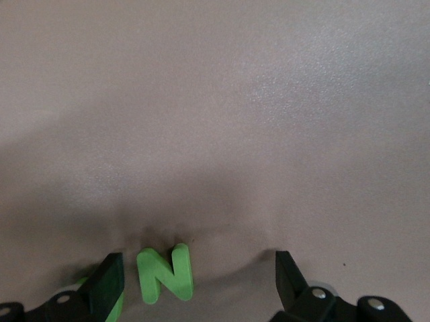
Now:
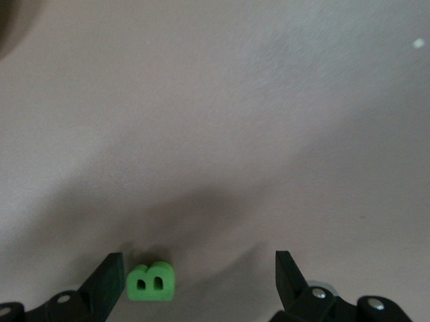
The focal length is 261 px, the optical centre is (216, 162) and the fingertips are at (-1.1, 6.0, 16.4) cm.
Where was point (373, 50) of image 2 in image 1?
[383, 83]
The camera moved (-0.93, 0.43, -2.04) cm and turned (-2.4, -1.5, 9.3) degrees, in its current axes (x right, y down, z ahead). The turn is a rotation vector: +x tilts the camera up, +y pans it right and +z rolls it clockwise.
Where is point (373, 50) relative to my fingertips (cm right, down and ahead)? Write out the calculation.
Match in image 1: (383, 83)
Lens distortion: small
With the camera's turn undone = (383, 83) rotated by (2.4, 1.5, -9.3) degrees = (379, 42)
Disparity in y = 42 - 50 = -8 px, too small to triangulate
Depth ~ 16.0 cm
Right of the camera ~ 9.8 cm
Down from the camera ~ -6.9 cm
From the fingertips = (right, down, depth) - fingertips = (9.8, -6.9, 16.0) - (-1.1, 6.0, 16.4) = (10.9, -12.9, -0.4) cm
Would the fingertips close on that exact spot? no
